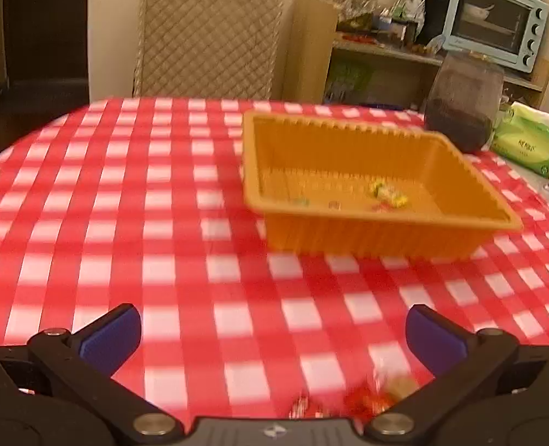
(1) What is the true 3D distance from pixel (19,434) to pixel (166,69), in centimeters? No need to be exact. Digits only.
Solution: 121
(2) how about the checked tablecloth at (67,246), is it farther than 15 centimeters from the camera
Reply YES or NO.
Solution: YES
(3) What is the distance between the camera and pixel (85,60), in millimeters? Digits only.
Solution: 2602
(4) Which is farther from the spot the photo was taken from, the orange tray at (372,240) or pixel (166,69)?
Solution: pixel (166,69)
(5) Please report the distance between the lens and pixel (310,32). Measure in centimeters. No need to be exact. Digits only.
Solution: 117
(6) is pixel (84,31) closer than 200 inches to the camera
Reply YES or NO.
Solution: YES
